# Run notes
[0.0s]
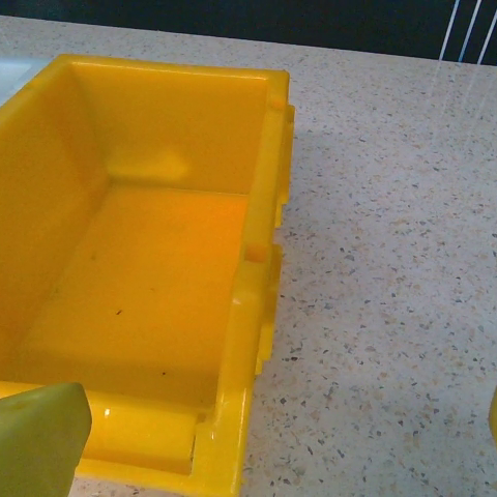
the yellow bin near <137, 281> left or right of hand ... Left
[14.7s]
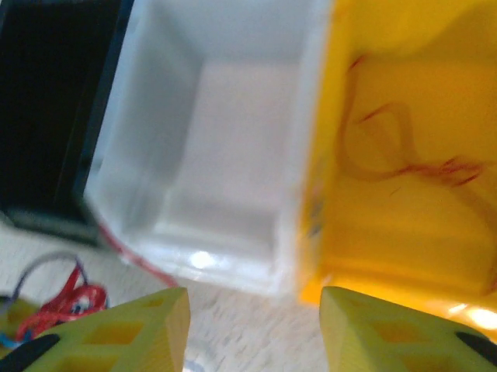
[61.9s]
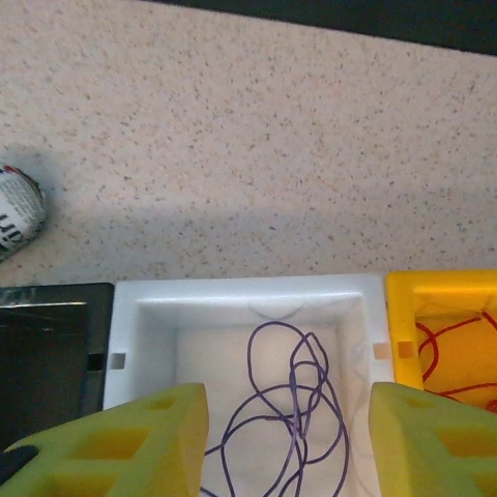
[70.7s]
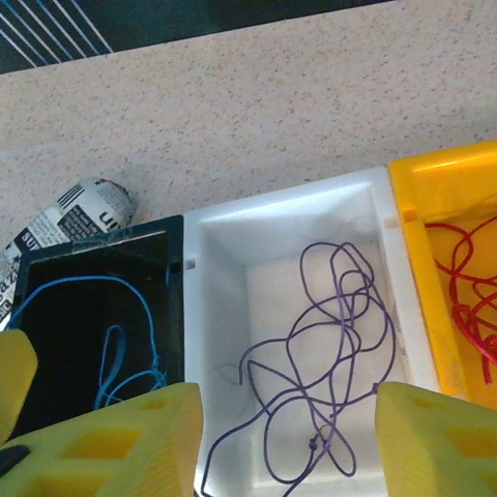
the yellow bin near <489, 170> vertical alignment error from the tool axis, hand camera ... 0.7 inches up
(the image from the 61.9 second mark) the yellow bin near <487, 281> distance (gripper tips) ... 5.0 inches
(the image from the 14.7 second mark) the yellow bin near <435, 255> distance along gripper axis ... 3.0 inches
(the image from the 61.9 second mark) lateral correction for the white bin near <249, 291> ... Left
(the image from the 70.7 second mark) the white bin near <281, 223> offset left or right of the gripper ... 0.1 inches left
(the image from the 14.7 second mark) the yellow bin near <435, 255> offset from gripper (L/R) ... 4.3 inches right
